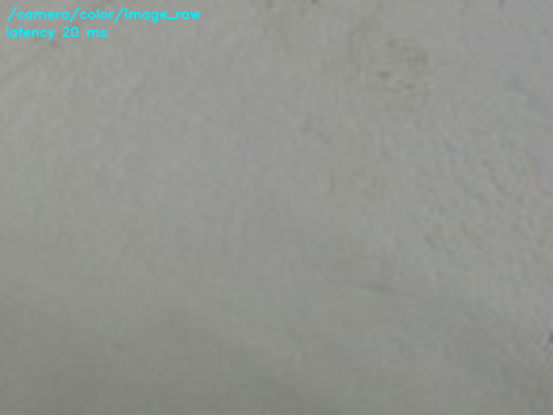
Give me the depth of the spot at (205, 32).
About 19.2 centimetres.
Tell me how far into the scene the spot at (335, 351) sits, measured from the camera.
About 14.3 centimetres.
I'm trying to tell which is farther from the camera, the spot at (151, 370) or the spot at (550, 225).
The spot at (550, 225).
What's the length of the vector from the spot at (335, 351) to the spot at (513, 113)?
About 7.1 centimetres.
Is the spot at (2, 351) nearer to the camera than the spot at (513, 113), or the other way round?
The spot at (2, 351).
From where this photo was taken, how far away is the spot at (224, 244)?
About 15.5 centimetres.
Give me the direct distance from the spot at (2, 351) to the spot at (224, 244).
About 4.4 centimetres.
